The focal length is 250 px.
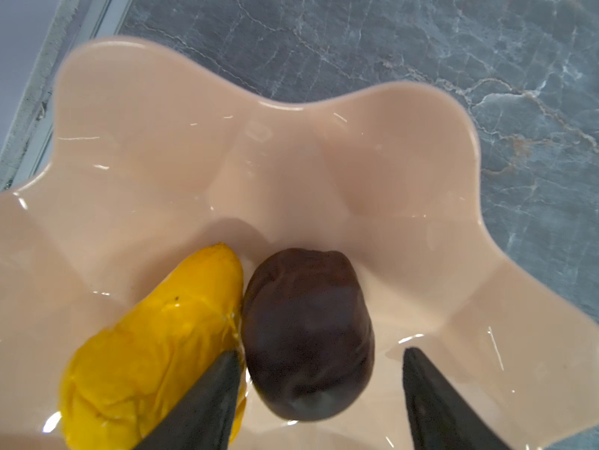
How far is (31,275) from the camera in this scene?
0.104 m

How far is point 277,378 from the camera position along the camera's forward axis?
0.087 metres

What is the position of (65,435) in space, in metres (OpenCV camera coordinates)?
(-0.066, 0.056, 0.076)

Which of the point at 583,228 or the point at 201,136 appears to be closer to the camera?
the point at 201,136

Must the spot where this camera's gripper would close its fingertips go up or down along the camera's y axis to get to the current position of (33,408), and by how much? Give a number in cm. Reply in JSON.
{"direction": "down", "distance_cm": 2.4}

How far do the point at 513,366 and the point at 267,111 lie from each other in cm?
12.6

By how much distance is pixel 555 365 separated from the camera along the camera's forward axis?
0.270 feet

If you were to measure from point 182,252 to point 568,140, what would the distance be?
0.719 ft

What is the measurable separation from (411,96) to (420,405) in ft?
0.290

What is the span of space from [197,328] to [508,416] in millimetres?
124

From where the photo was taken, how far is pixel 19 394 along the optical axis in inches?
4.39

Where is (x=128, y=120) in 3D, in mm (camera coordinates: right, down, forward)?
(-56, -32, 85)

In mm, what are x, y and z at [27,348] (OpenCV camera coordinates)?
(-111, 47, 110)

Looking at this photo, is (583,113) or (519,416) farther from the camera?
(583,113)

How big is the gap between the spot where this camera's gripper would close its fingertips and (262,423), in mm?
81

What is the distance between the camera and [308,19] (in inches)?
5.37

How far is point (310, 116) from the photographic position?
84 millimetres

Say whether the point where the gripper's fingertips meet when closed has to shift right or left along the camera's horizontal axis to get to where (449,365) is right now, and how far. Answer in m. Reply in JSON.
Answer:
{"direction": "right", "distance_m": 0.062}

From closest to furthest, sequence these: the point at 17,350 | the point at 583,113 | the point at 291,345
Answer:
1. the point at 291,345
2. the point at 17,350
3. the point at 583,113

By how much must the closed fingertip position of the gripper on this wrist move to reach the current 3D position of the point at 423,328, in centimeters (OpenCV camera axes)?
(5.2, -0.5, 1.9)

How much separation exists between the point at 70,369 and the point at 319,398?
77 millimetres

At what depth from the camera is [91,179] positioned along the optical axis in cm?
9.5

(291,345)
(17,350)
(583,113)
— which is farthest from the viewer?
(583,113)

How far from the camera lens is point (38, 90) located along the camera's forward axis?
184mm

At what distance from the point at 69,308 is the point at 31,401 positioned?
0.038 metres

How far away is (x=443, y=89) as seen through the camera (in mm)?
137

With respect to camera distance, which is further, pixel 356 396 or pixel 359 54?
pixel 359 54
